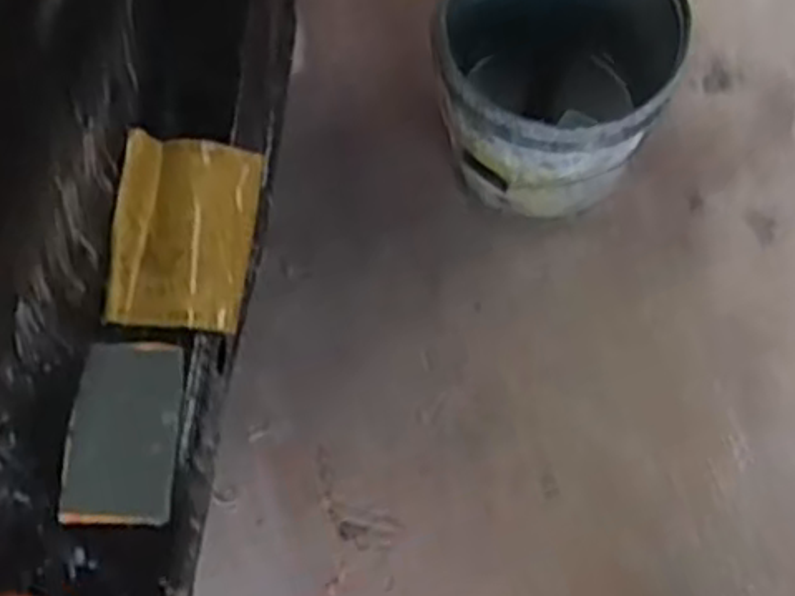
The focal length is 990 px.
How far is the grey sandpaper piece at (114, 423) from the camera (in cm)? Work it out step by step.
Edges: (132, 342), (113, 525)
True size ≈ 12.2 cm
Apparent size = √((132 - 113)² + (525 - 342)²) = 184 px
Depth = focal length · true size / apparent size = 990 · 12.2 / 184 = 65.6 cm
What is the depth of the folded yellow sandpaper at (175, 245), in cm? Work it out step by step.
Edges: (198, 140), (167, 329)
True size ≈ 13.7 cm
Apparent size = √((198 - 167)² + (329 - 140)²) = 192 px
Depth = focal length · true size / apparent size = 990 · 13.7 / 192 = 70.6 cm
